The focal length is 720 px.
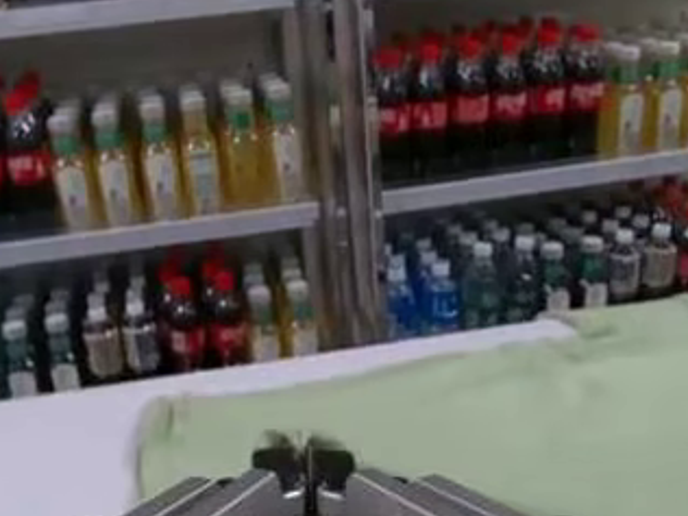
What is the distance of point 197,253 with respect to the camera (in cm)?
136.9

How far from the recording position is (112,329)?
47.30 inches

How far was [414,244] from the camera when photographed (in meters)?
1.435

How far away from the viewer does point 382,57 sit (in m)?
1.227

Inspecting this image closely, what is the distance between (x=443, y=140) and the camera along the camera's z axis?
1.277m

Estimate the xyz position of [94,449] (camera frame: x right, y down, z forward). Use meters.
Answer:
(-0.157, 0.121, 0.434)

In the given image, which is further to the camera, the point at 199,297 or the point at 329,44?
the point at 199,297

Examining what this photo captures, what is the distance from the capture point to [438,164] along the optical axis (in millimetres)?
1293

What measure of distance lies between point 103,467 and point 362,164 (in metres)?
0.805

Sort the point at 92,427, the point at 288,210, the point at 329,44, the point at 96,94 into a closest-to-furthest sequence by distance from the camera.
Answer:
the point at 92,427
the point at 329,44
the point at 288,210
the point at 96,94

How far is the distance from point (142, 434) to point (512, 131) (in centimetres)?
100.7

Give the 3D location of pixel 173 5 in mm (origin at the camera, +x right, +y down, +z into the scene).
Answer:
(-261, -382, 1079)

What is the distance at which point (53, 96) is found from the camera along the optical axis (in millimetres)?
1352

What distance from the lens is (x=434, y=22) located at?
59.26 inches

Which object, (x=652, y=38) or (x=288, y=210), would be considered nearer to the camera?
(x=288, y=210)

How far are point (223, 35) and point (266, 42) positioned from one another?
8.8 cm

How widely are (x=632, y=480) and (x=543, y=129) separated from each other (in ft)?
3.285

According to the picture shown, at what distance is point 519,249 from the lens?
134.6cm

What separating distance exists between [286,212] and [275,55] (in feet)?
1.352

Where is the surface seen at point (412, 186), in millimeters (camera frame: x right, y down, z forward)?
(113, -122, 1258)

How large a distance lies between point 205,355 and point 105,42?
2.088 ft

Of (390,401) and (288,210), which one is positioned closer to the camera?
(390,401)

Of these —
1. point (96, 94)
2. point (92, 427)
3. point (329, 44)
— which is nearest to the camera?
point (92, 427)
